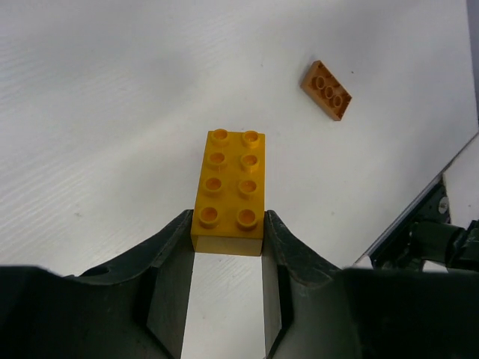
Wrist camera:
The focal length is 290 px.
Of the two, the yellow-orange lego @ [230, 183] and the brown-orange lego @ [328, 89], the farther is the brown-orange lego.
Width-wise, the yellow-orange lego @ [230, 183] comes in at 0.031 m.
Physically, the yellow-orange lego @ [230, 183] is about 0.064 m in length.
